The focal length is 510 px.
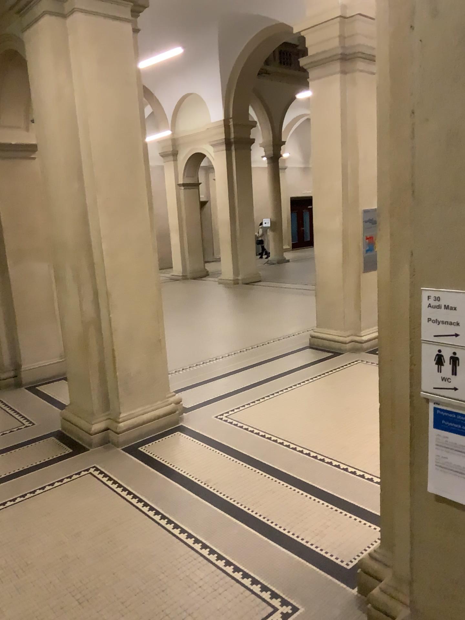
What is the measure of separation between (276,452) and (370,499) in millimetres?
1018

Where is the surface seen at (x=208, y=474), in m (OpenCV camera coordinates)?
(-0.19, 1.43, 4.28)

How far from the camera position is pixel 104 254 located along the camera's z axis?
4898 mm

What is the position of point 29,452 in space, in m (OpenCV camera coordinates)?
(-1.87, 1.38, 4.74)

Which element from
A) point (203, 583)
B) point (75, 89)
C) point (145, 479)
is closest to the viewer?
point (203, 583)

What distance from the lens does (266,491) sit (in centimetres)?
398

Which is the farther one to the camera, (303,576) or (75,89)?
(75,89)

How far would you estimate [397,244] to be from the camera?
2348 mm

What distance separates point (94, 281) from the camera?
16.0ft

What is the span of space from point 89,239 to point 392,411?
327 centimetres

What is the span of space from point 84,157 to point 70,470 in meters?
2.76

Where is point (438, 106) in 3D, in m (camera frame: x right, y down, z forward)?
(0.76, -0.72, 1.88)

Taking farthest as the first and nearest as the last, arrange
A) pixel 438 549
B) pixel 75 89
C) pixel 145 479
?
1. pixel 75 89
2. pixel 145 479
3. pixel 438 549

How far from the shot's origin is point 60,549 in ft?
11.2

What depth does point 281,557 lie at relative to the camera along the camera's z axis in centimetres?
323

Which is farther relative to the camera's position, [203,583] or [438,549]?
[203,583]

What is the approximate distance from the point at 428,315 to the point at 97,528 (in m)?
2.82

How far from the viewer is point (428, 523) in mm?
2211

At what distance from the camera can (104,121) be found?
472 centimetres

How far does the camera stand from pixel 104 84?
4746 mm

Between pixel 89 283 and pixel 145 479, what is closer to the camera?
pixel 145 479

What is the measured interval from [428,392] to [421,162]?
0.92m

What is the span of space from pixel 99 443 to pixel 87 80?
3.36m
